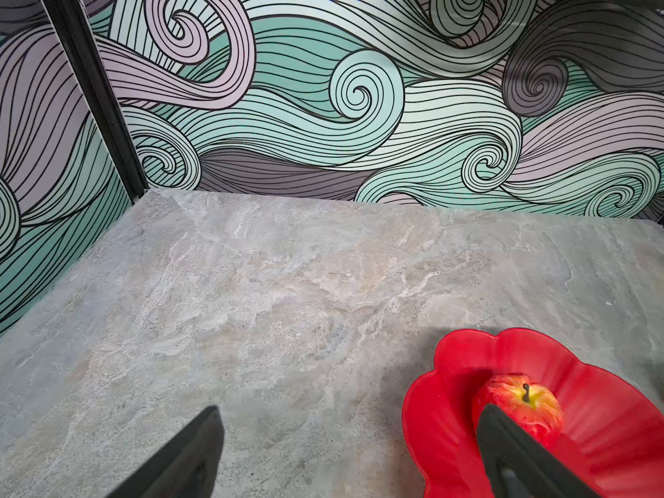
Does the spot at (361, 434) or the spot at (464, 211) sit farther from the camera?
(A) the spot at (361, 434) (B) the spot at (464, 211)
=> B
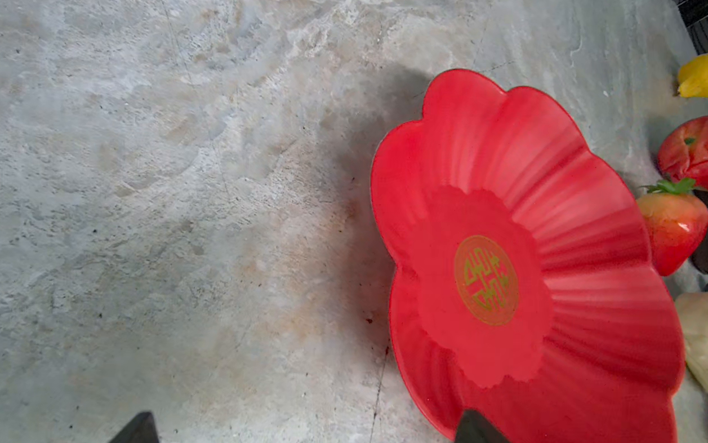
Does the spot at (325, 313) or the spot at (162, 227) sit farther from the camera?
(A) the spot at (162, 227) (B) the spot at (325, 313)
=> B
